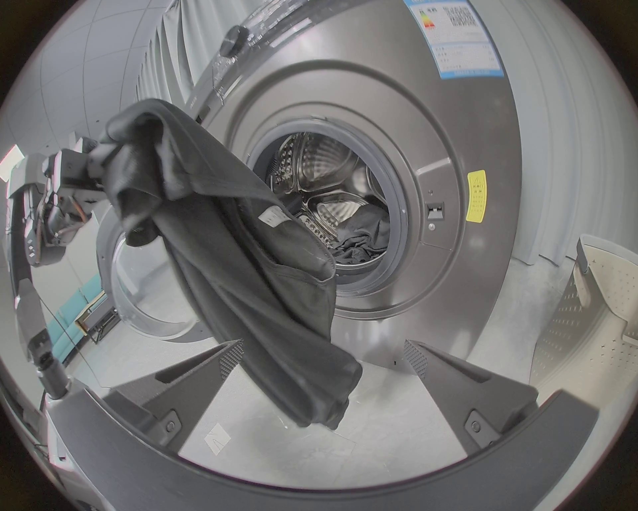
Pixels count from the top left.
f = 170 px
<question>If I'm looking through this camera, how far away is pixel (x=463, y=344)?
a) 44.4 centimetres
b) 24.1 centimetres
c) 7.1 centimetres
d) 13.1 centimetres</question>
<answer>b</answer>
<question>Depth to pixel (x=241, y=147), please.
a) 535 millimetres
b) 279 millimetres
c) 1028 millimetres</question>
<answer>b</answer>
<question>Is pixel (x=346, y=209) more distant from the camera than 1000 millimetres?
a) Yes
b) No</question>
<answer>b</answer>
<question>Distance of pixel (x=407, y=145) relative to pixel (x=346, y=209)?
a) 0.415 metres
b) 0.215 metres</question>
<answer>a</answer>
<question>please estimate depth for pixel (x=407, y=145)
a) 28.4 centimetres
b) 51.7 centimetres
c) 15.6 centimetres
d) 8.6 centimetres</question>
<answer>c</answer>
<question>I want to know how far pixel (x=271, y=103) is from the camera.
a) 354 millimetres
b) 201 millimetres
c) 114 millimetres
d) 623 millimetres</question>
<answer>b</answer>
